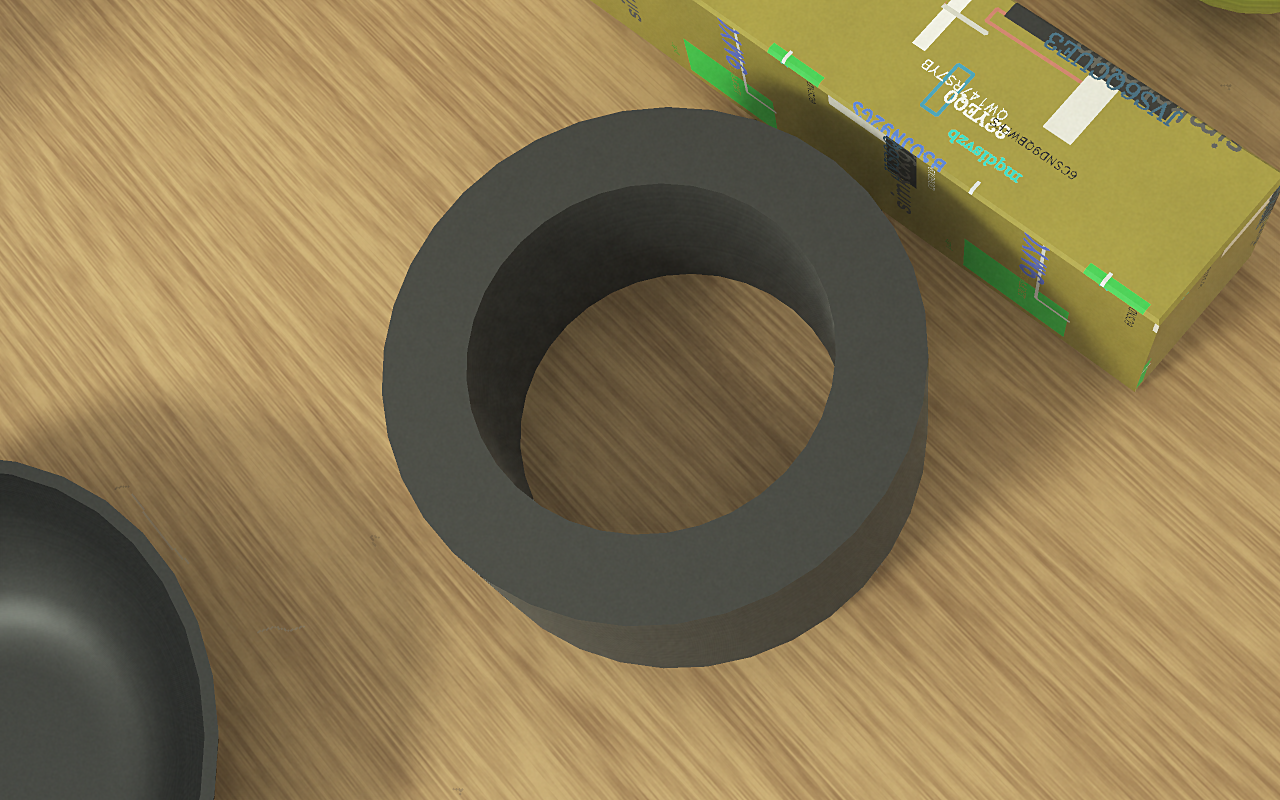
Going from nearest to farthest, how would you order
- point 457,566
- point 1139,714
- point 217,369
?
point 1139,714
point 457,566
point 217,369

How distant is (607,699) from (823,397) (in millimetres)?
84

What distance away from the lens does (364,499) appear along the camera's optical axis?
1.244 feet

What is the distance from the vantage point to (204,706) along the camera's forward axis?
33.1cm

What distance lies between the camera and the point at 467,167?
0.404 metres

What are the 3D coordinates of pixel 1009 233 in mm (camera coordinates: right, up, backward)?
(77, 35, -337)

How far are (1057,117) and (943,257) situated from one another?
49mm

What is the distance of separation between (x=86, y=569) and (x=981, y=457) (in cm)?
20.4

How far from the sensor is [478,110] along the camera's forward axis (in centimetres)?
40.9

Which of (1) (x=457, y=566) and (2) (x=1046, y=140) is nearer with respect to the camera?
(2) (x=1046, y=140)

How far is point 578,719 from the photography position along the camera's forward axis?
1.161 feet

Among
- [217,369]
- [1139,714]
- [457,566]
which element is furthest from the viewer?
[217,369]

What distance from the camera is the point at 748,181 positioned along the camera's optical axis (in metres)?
0.336

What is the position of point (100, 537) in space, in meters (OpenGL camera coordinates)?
(-0.120, -0.030, -0.358)

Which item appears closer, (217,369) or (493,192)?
(493,192)

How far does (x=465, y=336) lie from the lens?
1.100ft

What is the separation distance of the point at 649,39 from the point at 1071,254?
0.426 feet

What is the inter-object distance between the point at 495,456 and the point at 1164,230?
0.144m

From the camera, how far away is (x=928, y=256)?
37.6cm

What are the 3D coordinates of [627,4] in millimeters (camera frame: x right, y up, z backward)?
(-3, 97, -395)

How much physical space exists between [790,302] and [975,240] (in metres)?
0.045

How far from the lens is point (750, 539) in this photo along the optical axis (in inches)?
12.26
